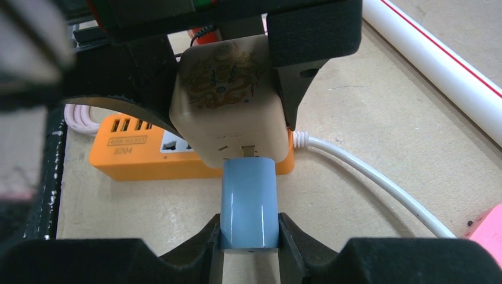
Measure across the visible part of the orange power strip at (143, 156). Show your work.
Real size: about 8.5 cm
Endpoints: (95, 137), (200, 178)
Size in pixels = sqrt((200 - 95)^2 + (178 - 137)^2) = 113 px
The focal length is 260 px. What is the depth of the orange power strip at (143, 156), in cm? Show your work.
Depth = focal length * real size / size in pixels = 260 * 8.5 / 113 = 19.6 cm
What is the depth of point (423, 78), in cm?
19.9
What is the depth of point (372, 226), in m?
0.160
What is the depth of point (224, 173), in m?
0.124
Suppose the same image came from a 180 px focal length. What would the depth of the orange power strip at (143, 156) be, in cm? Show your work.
Depth = focal length * real size / size in pixels = 180 * 8.5 / 113 = 13.5 cm
